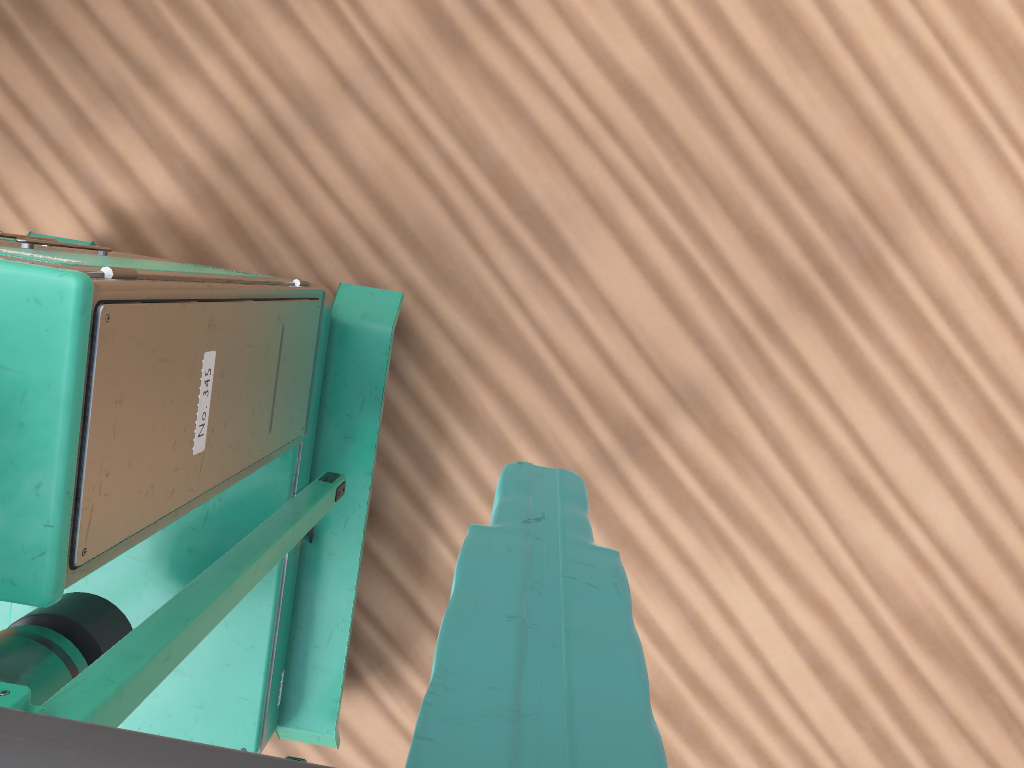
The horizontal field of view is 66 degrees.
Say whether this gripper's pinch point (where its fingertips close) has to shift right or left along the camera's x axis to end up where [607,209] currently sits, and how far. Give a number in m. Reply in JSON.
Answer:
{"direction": "right", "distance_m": 0.137}

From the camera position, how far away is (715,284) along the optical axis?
120.6 centimetres

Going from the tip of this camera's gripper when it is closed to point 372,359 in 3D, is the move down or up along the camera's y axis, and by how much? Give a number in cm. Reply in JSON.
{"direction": "up", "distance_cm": 6.6}

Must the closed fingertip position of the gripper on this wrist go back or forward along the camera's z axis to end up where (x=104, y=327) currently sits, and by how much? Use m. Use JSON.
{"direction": "forward", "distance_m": 0.284}

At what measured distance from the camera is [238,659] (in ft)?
3.517

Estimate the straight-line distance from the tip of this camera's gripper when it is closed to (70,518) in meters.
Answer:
0.395

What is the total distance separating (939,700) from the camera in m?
1.275

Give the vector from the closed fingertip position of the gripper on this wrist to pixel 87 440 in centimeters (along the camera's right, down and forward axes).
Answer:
(-26.9, 0.3, 28.6)

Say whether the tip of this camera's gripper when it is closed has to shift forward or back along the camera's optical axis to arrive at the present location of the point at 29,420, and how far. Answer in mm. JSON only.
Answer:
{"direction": "forward", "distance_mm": 261}

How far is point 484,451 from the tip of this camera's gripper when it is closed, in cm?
104.9

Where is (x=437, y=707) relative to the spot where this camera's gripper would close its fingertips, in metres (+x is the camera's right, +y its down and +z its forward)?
(-0.016, 0.008, -0.105)

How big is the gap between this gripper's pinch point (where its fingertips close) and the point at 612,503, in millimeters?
1071

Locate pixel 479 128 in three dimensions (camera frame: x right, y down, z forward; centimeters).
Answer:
(-4.9, -38.2, 119.0)

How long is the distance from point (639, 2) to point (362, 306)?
0.599 m

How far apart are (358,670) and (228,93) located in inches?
36.60

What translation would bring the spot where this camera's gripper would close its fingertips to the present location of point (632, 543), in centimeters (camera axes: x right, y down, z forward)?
(18.5, 22.0, 105.5)

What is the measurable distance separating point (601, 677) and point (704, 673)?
1280 mm

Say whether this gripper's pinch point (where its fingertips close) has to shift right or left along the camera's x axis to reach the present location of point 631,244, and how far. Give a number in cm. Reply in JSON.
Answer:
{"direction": "right", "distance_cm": 17.4}

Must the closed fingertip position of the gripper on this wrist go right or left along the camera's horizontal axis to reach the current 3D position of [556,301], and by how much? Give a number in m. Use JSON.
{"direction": "right", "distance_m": 0.062}

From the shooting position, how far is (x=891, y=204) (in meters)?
1.183
